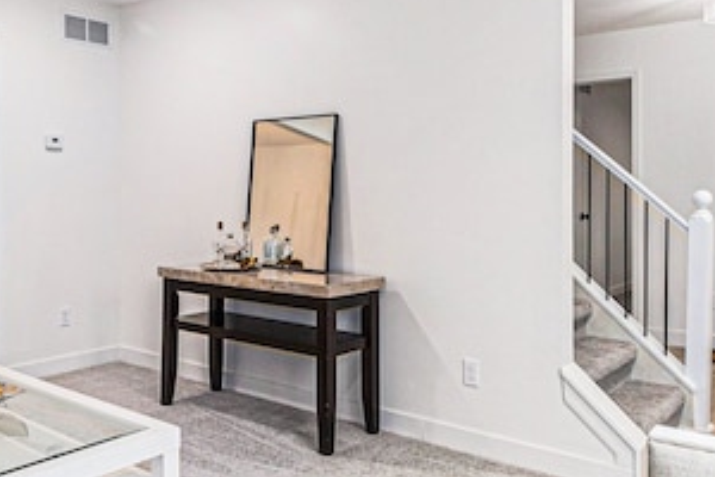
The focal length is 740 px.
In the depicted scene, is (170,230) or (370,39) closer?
(370,39)

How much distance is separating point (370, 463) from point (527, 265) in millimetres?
1091

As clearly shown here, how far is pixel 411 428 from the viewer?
3.62m

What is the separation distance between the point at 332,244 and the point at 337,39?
1.08 m

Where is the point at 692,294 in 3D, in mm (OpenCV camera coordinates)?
(1559, 261, 3649)

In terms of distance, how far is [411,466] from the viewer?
3.24 meters

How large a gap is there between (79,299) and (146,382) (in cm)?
82

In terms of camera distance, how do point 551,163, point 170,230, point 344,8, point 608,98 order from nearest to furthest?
point 551,163
point 344,8
point 170,230
point 608,98

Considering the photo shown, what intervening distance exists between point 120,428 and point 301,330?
1660mm

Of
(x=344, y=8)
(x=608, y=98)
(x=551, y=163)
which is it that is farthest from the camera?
(x=608, y=98)

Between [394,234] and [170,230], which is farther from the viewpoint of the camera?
[170,230]

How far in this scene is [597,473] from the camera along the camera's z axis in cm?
310

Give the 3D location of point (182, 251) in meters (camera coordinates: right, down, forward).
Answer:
(-1.12, 0.08, 4.61)

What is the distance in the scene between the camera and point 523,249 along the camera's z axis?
3.27 meters

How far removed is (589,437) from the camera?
313 cm

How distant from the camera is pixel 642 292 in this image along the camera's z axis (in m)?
5.91

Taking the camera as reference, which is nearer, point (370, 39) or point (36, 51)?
point (370, 39)

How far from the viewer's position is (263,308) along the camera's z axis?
428cm

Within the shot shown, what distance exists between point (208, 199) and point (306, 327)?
1.15 meters

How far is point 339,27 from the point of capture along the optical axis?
3.85 metres

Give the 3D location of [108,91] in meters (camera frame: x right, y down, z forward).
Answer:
(-1.71, -1.00, 4.91)

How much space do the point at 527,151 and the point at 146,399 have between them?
2466 millimetres

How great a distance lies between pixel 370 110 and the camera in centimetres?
375
